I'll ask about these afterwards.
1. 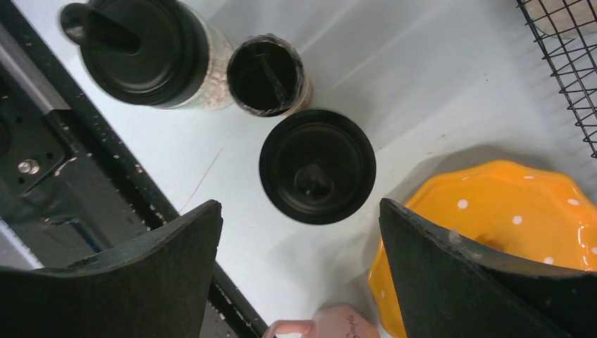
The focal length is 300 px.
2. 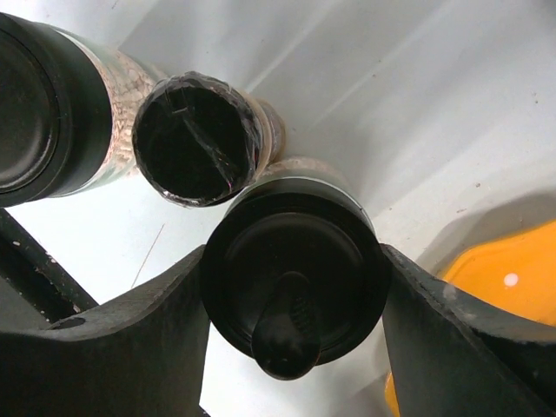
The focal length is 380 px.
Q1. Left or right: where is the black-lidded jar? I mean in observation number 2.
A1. left

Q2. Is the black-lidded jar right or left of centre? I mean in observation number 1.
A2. left

